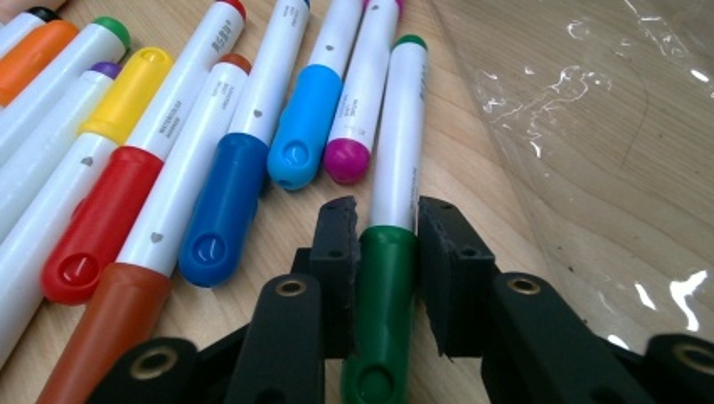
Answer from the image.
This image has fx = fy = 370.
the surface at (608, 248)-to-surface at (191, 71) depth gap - 2 centimetres
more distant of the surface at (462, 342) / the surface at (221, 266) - the surface at (221, 266)
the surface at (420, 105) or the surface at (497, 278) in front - the surface at (497, 278)
